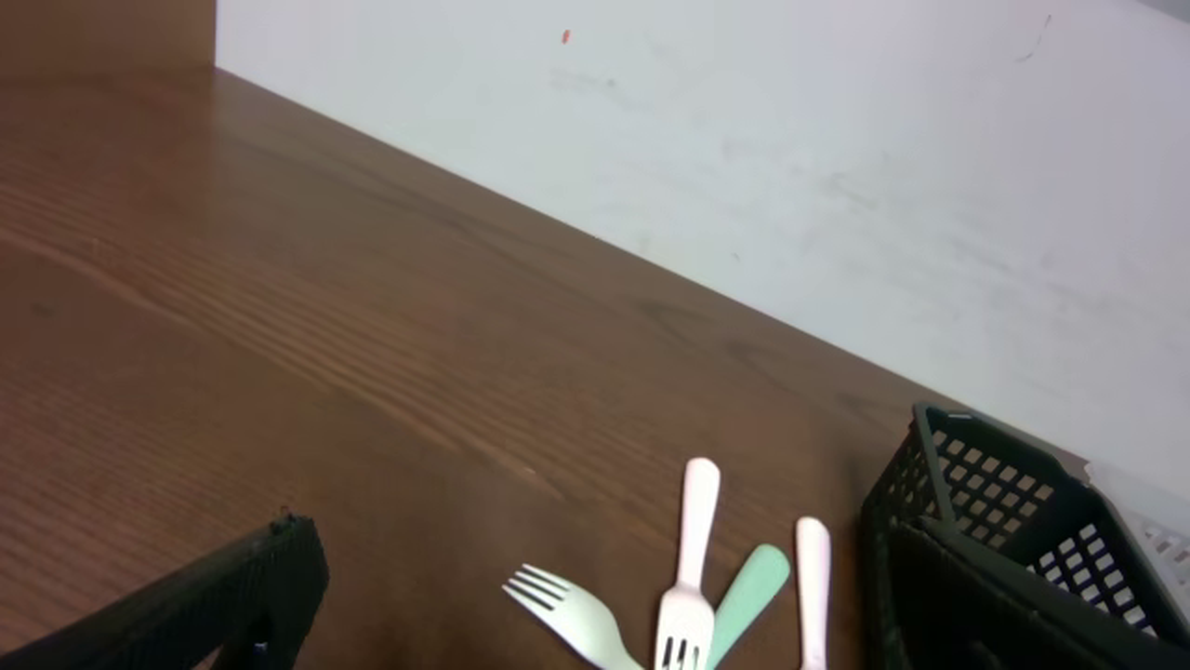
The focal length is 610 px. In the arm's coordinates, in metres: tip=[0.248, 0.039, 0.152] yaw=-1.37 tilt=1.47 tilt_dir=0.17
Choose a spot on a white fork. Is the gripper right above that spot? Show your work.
White fork: at (688, 615)
Going straight down, the gripper lands: below the picture
Gap right in the picture ≈ 0.114 m
Gap up in the picture ≈ 0.118 m
Picture right, in the arm's axes = (cos(yaw), sin(yaw)) = (cos(-1.37), sin(-1.37)) = (0.199, -0.980)
Picture up, in the arm's axes = (-sin(yaw), cos(yaw)) = (0.980, 0.199)
Move = gap right × picture right + gap up × picture up = 0.114 × (0.199, -0.980) + 0.118 × (0.980, 0.199) = (0.138, -0.088) m
New position = tip + move = (0.248, 0.039) + (0.138, -0.088) = (0.386, -0.049) m
Length of the move = √(0.138² + (-0.088)²) = 0.164 m
Lined up (within 0.02 m)? 0.164 ≥ 0.02, so no
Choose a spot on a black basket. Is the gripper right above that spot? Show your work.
Black basket: at (969, 477)
Going straight down, the gripper lands: below the picture
Gap right in the picture ≈ 0.289 m
Gap up in the picture ≈ 0.212 m
Picture right, in the arm's axes = (cos(yaw), sin(yaw)) = (cos(-1.37), sin(-1.37)) = (0.199, -0.980)
Picture up, in the arm's axes = (-sin(yaw), cos(yaw)) = (0.980, 0.199)
Move = gap right × picture right + gap up × picture up = 0.289 × (0.199, -0.980) + 0.212 × (0.980, 0.199) = (0.265, -0.241) m
New position = tip + move = (0.248, 0.039) + (0.265, -0.241) = (0.513, -0.202) m
Length of the move = √(0.265² + (-0.241)²) = 0.358 m
Lined up (within 0.02 m)? 0.358 ≥ 0.02, so no
